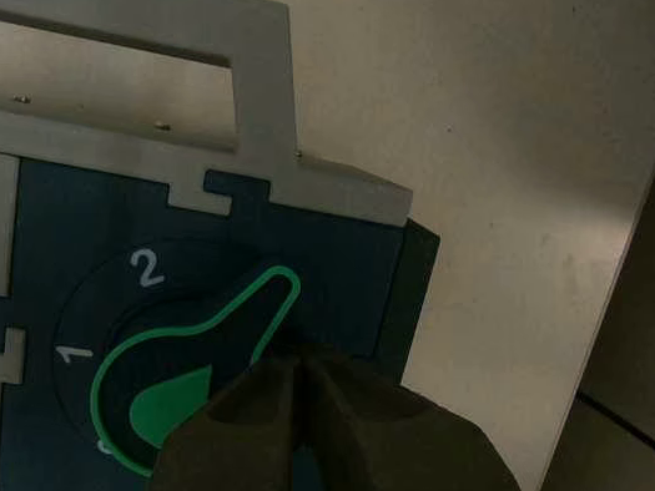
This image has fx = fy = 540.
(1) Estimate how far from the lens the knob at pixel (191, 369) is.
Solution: about 12.2 cm
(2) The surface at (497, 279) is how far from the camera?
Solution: about 24.7 cm
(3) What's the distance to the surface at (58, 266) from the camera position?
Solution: about 13.1 cm
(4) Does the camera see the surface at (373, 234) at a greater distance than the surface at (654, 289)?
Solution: no
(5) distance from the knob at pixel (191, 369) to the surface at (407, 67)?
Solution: about 15.2 cm
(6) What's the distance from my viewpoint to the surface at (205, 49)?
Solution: about 12.6 cm
